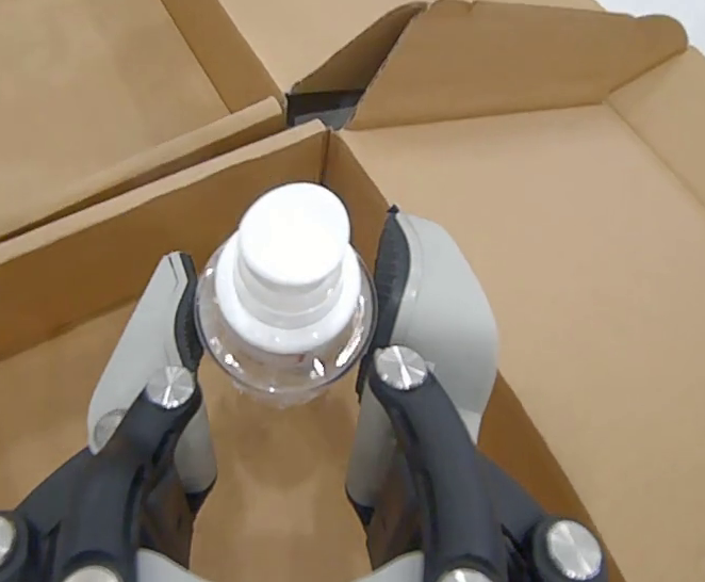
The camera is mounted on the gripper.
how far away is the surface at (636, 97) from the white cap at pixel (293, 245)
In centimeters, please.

Around 31.2 centimeters.

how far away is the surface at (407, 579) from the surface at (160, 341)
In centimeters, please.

Around 6.2 centimeters.

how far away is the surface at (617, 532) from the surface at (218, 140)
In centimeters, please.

Around 19.4 centimeters.

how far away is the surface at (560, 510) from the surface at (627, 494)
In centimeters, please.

Around 2.2 centimeters.

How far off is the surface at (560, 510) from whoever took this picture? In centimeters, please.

Around 17.1 centimeters.

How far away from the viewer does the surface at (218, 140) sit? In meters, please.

Around 0.200 meters.

